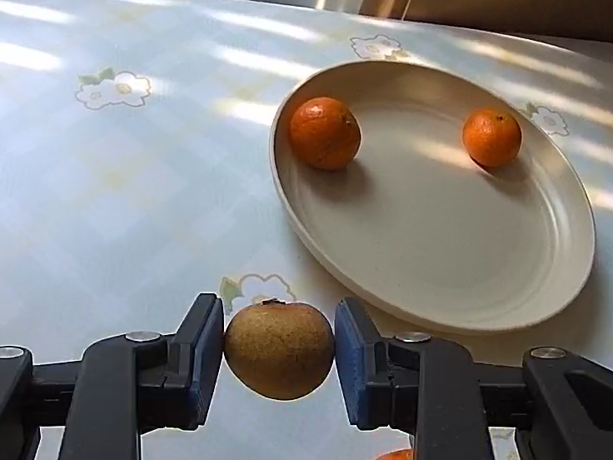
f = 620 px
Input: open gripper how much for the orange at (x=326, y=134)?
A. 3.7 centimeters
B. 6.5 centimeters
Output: A
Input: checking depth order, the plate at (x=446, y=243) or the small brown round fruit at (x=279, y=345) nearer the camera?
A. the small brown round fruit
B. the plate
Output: A
